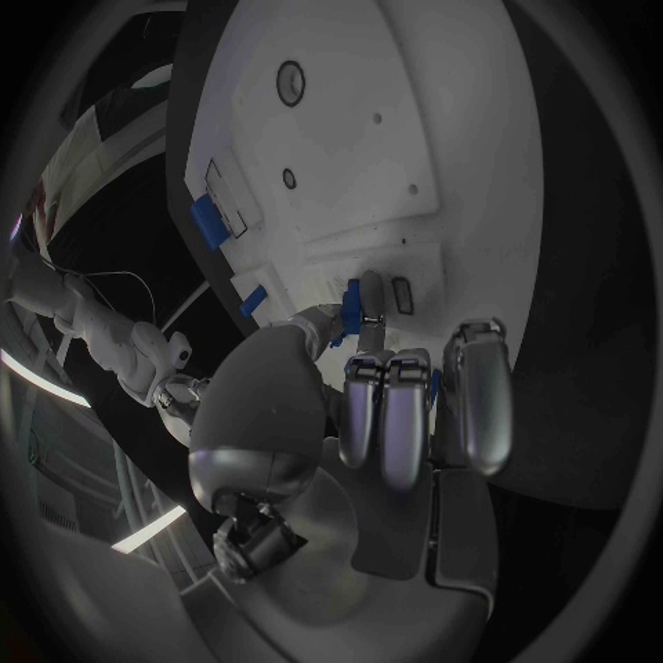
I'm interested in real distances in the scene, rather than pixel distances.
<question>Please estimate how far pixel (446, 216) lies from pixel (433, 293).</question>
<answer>1.4 inches</answer>
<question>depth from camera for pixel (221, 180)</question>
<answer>5.5 inches</answer>
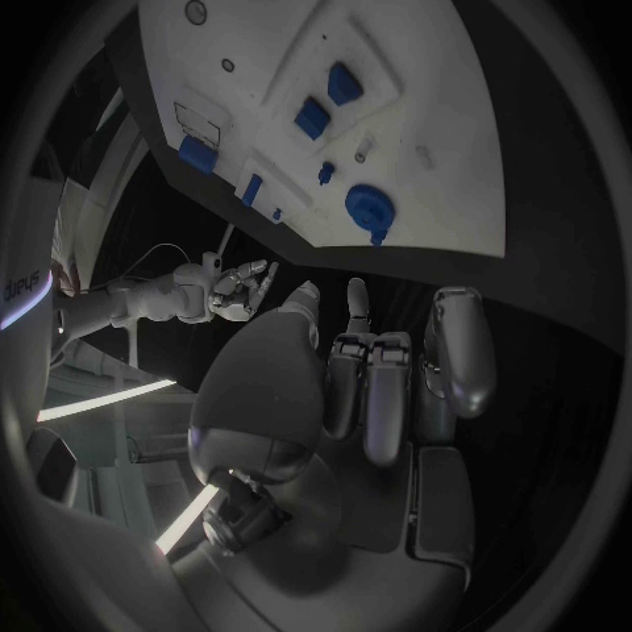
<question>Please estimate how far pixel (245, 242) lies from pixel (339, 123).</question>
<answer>57.1 inches</answer>
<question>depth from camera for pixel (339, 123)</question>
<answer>4.4 inches</answer>
